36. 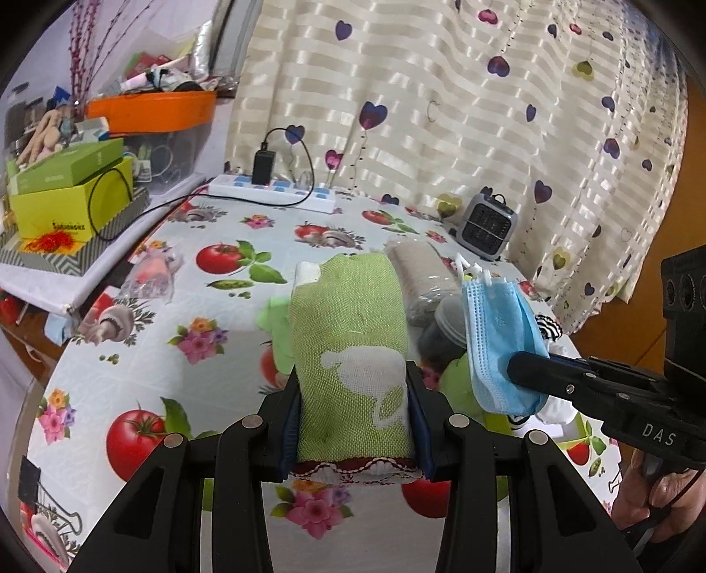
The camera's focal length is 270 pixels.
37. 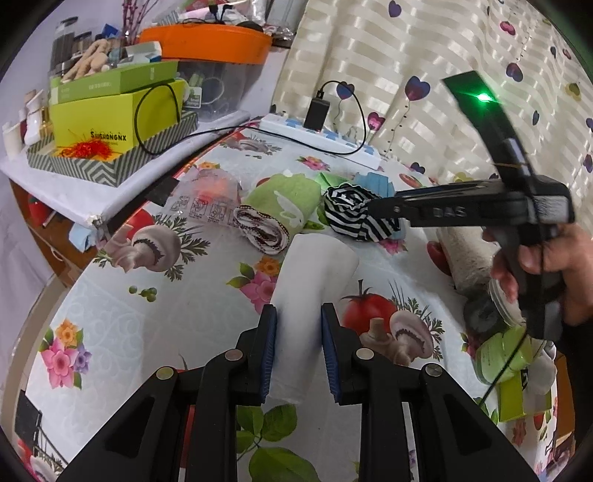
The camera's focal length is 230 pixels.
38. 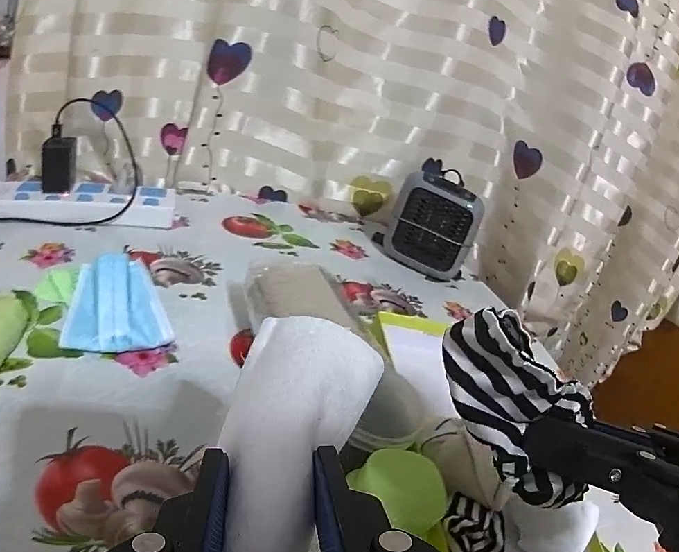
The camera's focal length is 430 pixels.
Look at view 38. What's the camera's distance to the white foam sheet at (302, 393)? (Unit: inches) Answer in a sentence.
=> I'd say 4.8 inches.
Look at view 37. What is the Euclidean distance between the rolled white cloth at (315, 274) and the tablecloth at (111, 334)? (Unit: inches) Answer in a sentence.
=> They're about 5.8 inches apart.
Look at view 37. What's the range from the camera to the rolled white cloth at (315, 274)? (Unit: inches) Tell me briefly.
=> Approximately 4.9 inches.
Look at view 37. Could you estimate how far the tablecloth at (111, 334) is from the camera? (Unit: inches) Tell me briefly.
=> 4.4 inches from the camera.
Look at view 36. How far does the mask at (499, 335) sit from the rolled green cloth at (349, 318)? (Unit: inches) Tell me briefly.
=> roughly 3.3 inches
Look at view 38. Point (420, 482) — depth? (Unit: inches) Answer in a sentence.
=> Its depth is about 8.1 inches.
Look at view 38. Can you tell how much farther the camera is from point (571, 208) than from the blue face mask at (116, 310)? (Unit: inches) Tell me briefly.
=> 14.1 inches farther.
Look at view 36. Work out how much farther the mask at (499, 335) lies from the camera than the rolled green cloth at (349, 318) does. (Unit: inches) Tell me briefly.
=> Just about 0.8 inches.
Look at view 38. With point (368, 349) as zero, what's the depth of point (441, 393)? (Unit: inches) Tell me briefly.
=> 8.9 inches farther.
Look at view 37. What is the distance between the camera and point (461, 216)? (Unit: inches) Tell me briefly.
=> 4.4 inches from the camera.
